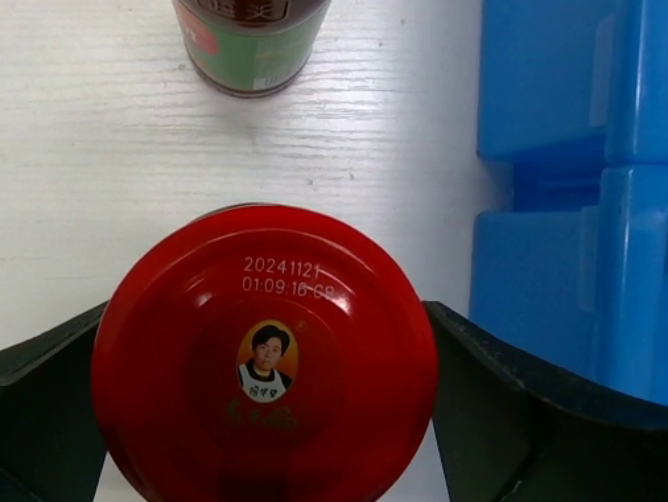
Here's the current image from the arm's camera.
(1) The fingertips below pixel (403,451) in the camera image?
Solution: no
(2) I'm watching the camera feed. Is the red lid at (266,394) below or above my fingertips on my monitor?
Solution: below
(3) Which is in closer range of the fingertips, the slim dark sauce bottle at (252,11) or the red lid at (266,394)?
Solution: the red lid
